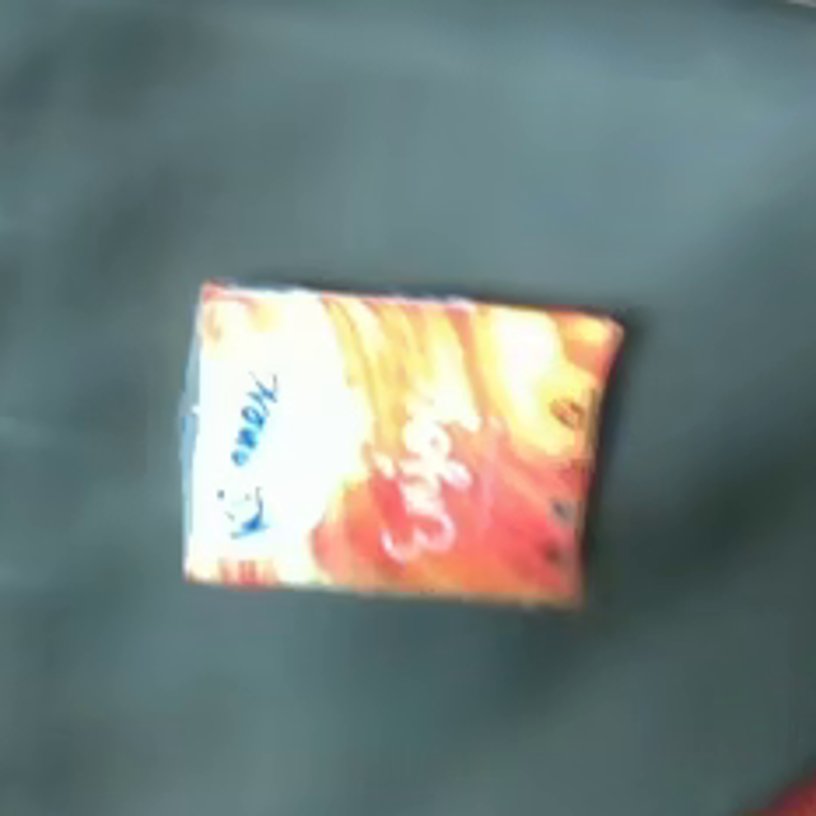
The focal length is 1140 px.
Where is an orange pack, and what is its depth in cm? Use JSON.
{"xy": [390, 422], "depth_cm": 19.7}
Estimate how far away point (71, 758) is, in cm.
23.5
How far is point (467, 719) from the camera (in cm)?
23.8
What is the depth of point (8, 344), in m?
0.220
